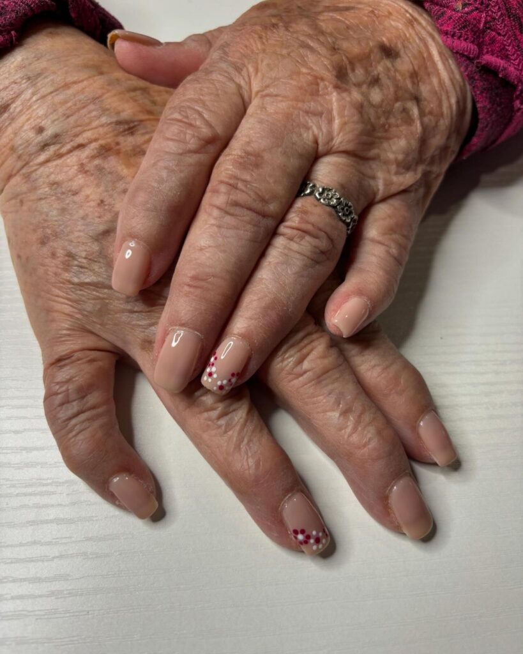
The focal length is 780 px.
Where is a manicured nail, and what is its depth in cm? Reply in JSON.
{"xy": [304, 524], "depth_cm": 18.8}
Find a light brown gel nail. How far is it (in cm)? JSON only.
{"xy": [410, 508], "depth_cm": 19.0}
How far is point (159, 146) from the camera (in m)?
0.19
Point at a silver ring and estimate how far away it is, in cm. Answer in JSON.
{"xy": [331, 202], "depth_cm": 20.1}
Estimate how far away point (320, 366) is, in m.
0.20
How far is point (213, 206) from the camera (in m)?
0.19
